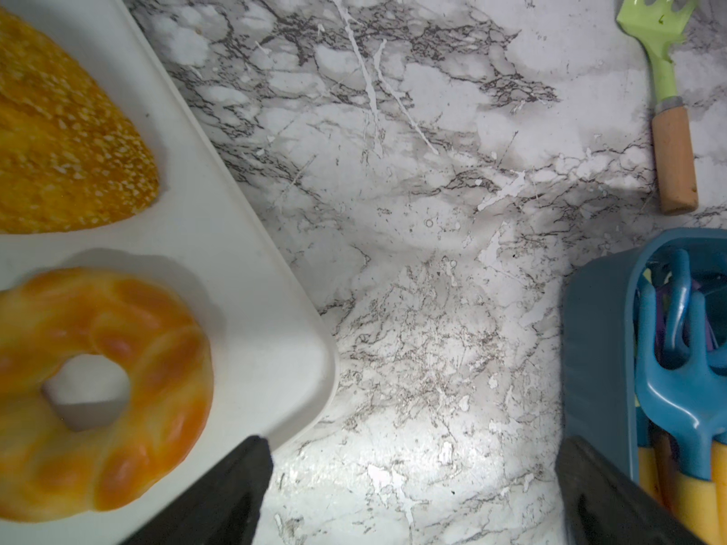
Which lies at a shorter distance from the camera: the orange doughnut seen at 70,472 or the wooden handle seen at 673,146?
The orange doughnut.
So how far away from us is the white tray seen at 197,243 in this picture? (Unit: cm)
16.6 cm.
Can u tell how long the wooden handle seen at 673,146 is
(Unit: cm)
7.8 cm.
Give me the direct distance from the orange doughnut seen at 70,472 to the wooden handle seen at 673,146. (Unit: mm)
405 mm.
